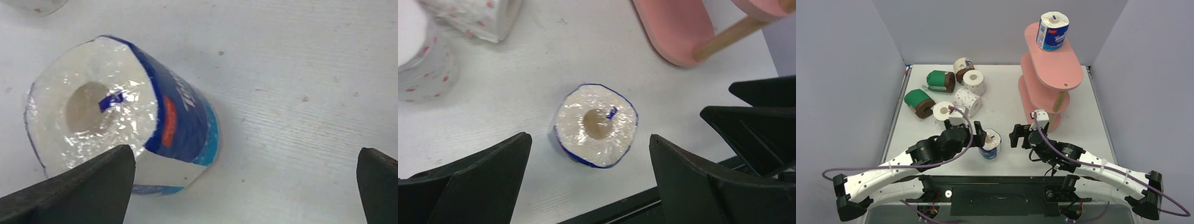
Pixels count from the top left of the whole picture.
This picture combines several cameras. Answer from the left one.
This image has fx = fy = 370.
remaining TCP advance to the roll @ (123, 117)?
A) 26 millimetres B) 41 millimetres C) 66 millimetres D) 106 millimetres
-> C)
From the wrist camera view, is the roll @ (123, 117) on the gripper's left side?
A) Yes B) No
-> A)
